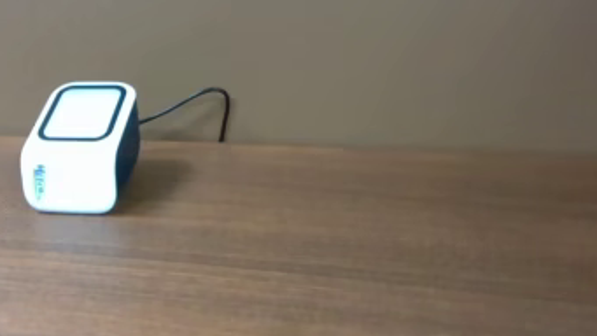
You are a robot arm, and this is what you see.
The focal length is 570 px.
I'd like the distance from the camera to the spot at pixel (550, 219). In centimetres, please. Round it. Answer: Approximately 50 cm.
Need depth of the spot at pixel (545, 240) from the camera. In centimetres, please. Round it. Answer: Approximately 47 cm.
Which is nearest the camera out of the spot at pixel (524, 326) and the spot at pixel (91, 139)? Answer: The spot at pixel (524, 326).
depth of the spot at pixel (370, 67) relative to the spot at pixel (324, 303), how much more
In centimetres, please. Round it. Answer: Approximately 20 cm.
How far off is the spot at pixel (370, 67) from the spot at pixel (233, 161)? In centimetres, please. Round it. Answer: Approximately 17 cm.
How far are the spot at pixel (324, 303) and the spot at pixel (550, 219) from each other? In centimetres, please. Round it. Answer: Approximately 22 cm.
